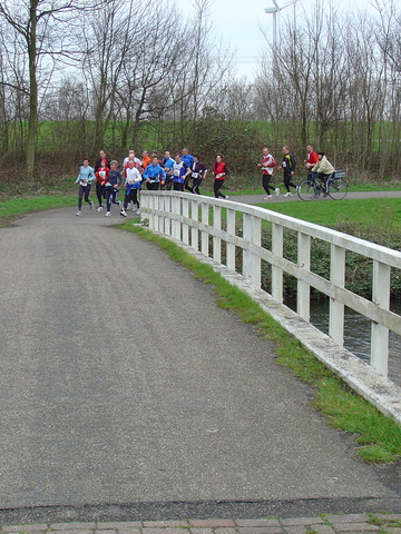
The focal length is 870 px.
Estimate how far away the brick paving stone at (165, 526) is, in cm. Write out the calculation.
Edge pixels: (143, 526), (188, 526)
Physical size ≈ 21.1 cm
Size in the image = 188 - 143 = 45 px
Distance from the camera = focal length · physical size / size in the image = 870 · 21.1 / 45 = 407.9 cm
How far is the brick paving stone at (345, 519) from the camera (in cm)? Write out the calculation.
Edge pixels: (326, 520), (369, 518)
Physical size ≈ 20.5 cm
Size in the image = √((369 - 326)² + (520 - 518)²) = 43 px
Distance from the camera = focal length · physical size / size in the image = 870 · 20.5 / 43 = 414.8 cm
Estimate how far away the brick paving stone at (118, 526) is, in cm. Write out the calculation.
Edge pixels: (95, 527), (141, 527)
Physical size ≈ 21.8 cm
Size in the image = 141 - 95 = 46 px
Distance from the camera = focal length · physical size / size in the image = 870 · 21.8 / 46 = 412.3 cm
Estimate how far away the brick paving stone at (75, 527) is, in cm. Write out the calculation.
Edge pixels: (49, 528), (95, 528)
Physical size ≈ 21.6 cm
Size in the image = 95 - 49 = 46 px
Distance from the camera = focal length · physical size / size in the image = 870 · 21.6 / 46 = 408.5 cm
